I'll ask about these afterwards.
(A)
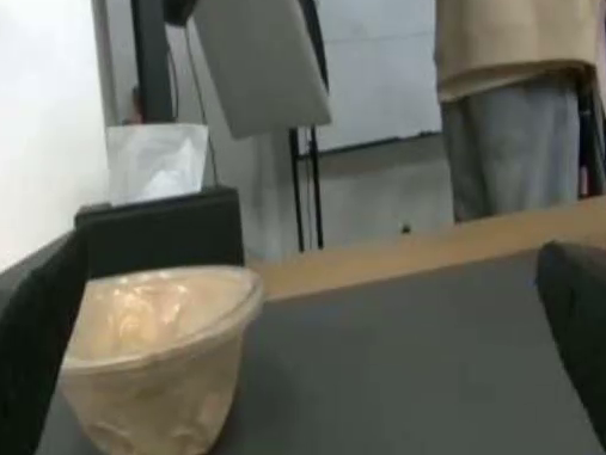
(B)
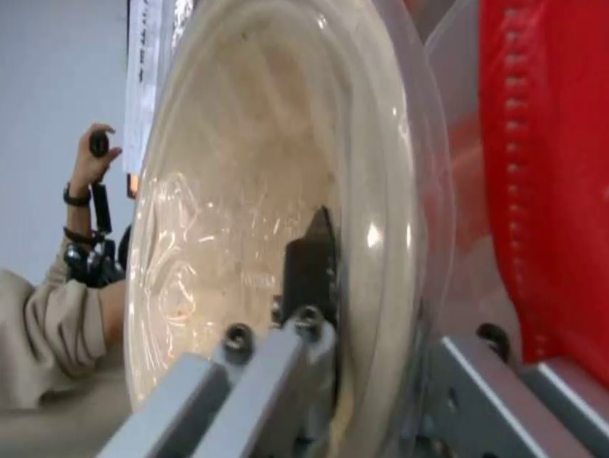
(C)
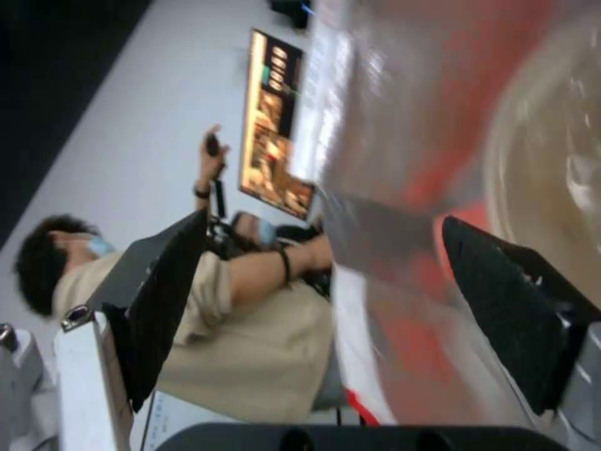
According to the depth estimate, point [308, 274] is thirty-five inches from the camera.
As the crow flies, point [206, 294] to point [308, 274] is twelve inches.
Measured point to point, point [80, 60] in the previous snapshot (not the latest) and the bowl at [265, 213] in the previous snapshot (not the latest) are one hundred fifty-seven inches apart.
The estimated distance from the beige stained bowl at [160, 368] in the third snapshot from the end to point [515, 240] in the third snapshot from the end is twenty-four inches.
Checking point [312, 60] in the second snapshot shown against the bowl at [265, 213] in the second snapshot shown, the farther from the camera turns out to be the bowl at [265, 213] in the second snapshot shown.
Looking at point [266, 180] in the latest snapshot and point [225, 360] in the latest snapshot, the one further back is point [266, 180] in the latest snapshot.
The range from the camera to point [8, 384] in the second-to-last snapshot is twenty-five inches.
